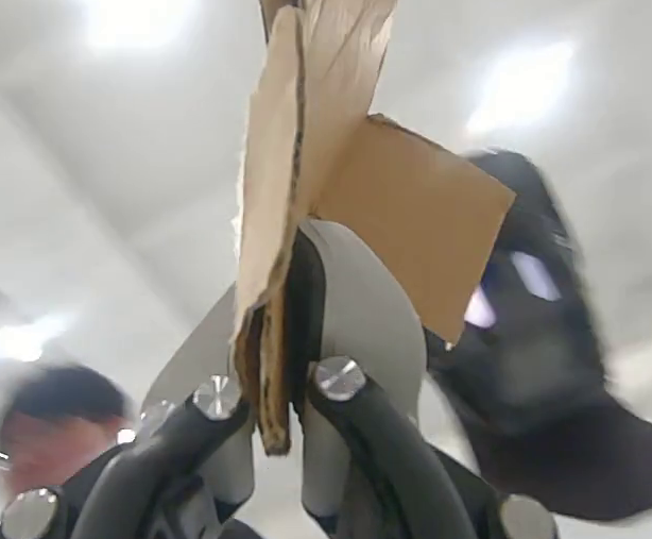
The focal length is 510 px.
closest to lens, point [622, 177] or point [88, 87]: point [88, 87]
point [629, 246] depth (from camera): 5.7 m
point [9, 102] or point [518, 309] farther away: point [9, 102]
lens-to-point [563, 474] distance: 0.4 m
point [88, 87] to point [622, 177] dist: 5.2 m
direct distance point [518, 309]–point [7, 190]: 4.8 m
